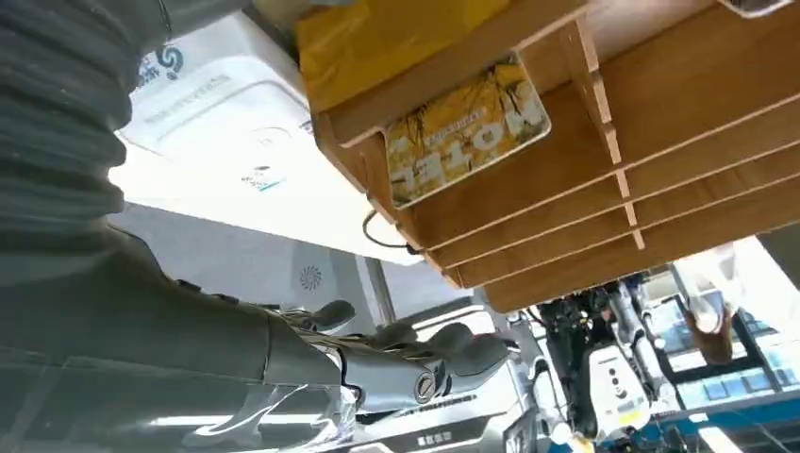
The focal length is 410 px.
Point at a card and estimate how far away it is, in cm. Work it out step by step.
Position in the image: (466, 132)
Edge pixels: (387, 171), (536, 91)
Apparent size = √((536 - 387)² + (171 - 91)²) = 169 px
Physical size ≈ 5.5 cm
Distance = focal length × physical size / apparent size = 410 × 5.5 / 169 = 13.3 cm
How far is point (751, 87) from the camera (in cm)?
16.2
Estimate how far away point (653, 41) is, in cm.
18.5
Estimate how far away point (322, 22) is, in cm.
17.4
